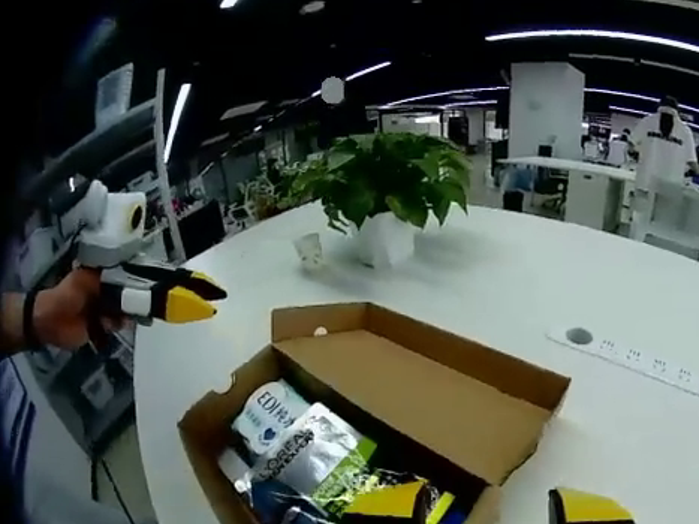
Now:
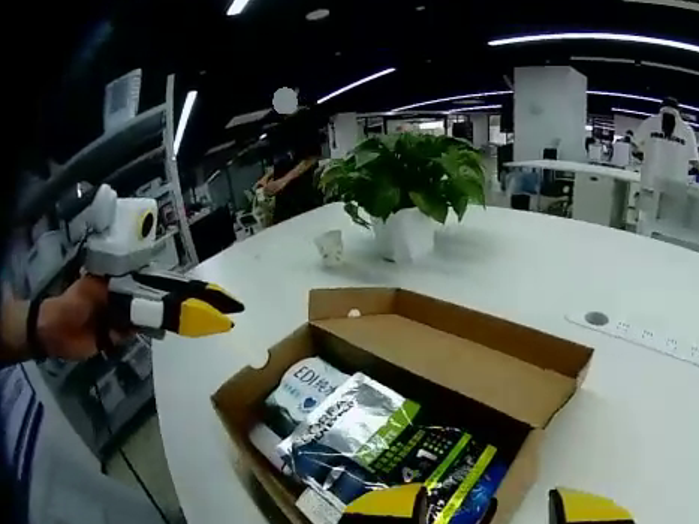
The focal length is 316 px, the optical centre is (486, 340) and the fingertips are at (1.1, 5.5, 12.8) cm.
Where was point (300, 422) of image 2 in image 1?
[259, 455]
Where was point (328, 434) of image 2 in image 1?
[285, 471]
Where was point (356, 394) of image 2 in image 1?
[315, 428]
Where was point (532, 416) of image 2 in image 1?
[490, 469]
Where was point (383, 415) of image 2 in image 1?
[340, 453]
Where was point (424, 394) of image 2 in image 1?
[379, 434]
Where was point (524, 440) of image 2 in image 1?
[482, 492]
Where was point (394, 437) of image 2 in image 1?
[349, 479]
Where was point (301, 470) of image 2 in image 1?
[259, 508]
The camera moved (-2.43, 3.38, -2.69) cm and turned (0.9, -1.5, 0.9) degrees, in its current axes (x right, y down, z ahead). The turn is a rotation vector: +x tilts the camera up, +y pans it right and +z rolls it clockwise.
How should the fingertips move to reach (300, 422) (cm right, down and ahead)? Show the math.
In image 1: (259, 455)
Lens distortion: too large to triangulate
Depth: about 24.5 cm
Right of the camera: about -17.0 cm
Down from the camera: about 7.5 cm
From the fingertips = (right, down, depth) - fingertips = (-17.0, 7.5, 24.5) - (1.1, 5.5, 12.8) = (-18.1, 2.0, 11.7) cm
Between the fingers? no
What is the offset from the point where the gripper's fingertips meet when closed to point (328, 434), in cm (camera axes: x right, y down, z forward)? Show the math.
In image 1: (285, 471)
Lens distortion: too large to triangulate
Depth: about 23.3 cm
Right of the camera: about -13.2 cm
Down from the camera: about 7.9 cm
From the fingertips = (right, down, depth) - fingertips = (-13.2, 7.9, 23.3) - (1.1, 5.5, 12.8) = (-14.3, 2.4, 10.5) cm
Between the fingers? no
